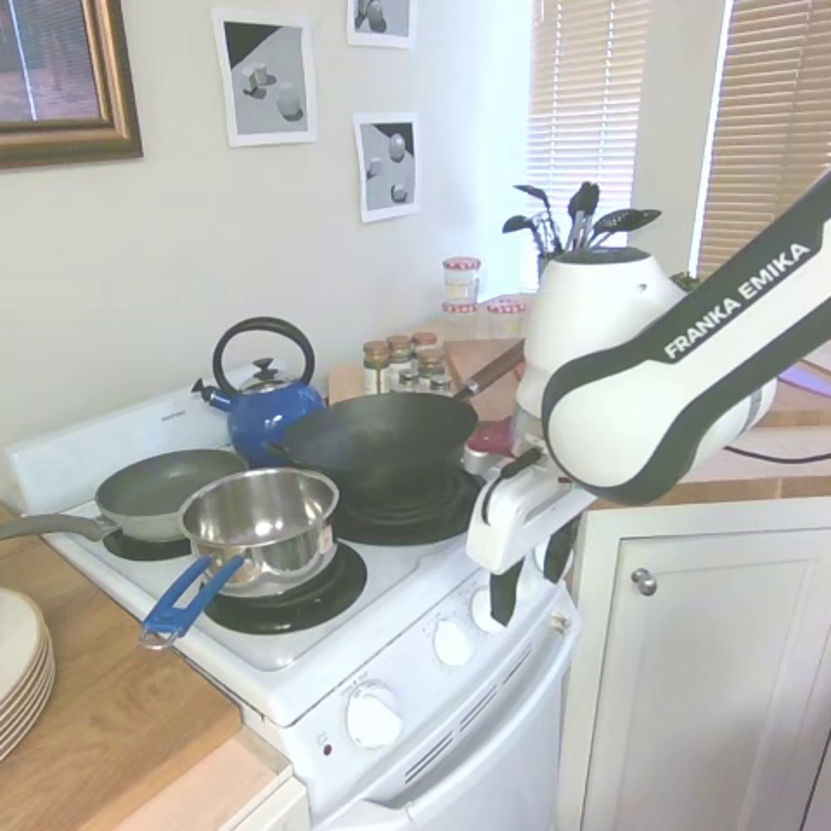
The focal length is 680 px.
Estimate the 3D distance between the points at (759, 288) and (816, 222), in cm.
3.7
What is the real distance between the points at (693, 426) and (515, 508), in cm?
18.2
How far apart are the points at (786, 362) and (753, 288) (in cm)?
4.1
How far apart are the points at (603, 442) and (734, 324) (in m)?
0.10
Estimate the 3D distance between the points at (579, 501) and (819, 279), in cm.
33.2
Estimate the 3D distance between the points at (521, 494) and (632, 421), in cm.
15.9
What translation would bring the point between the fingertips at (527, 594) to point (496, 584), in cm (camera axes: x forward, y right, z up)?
-4.1, -4.1, 2.0
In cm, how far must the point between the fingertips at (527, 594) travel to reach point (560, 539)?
6.5
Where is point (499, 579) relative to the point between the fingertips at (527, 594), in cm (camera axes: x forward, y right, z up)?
-4.9, -4.0, 2.7
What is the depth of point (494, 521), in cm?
54.8
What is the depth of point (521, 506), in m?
0.55
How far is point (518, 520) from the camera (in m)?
0.55
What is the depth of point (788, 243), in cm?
32.9
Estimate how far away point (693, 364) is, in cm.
37.0
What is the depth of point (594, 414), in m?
0.41
